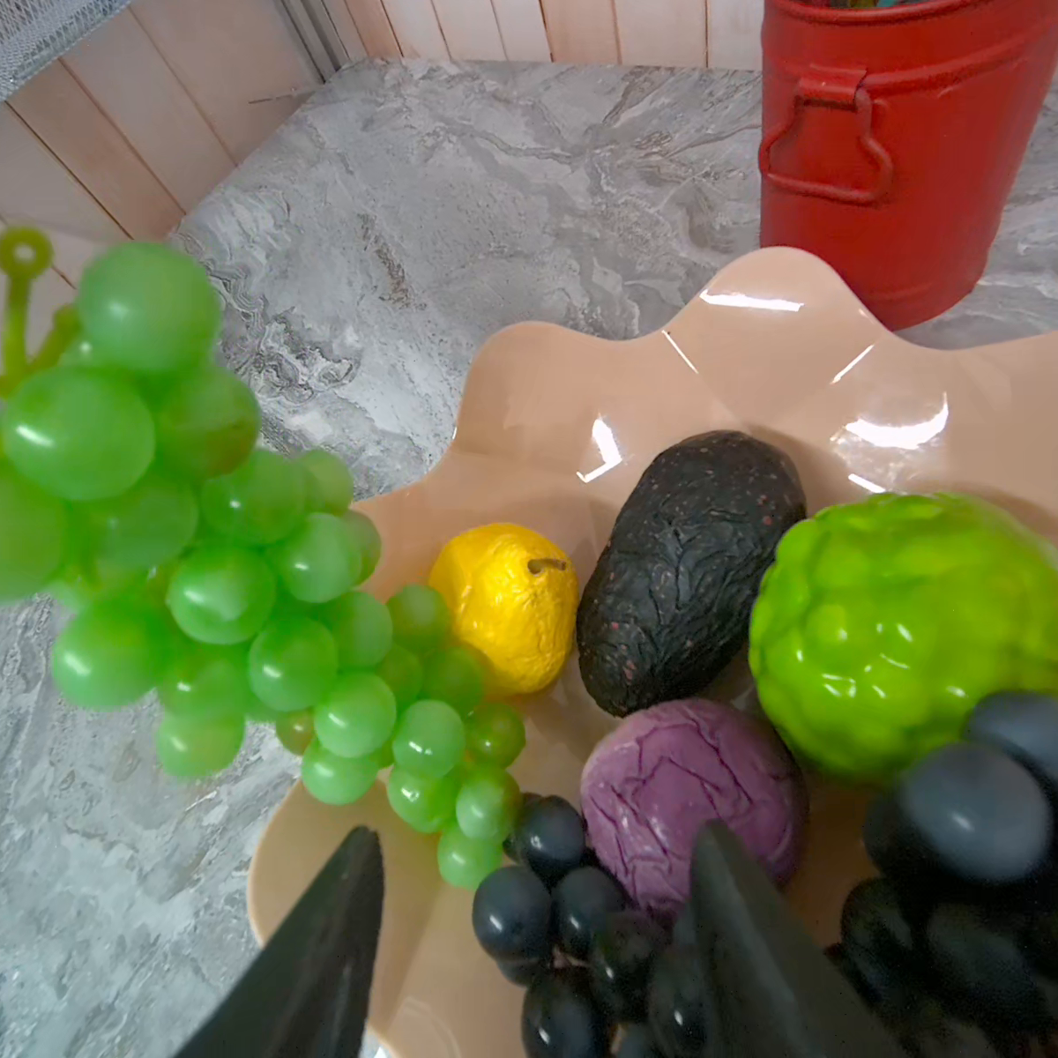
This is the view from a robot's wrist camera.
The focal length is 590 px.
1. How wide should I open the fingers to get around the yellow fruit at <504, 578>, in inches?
1.5 inches
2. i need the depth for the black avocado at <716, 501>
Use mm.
167 millimetres
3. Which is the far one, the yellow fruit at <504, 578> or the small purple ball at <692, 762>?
the yellow fruit
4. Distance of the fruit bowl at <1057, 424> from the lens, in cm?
15.5 centimetres
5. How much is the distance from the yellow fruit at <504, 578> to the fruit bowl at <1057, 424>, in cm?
15.2 centimetres
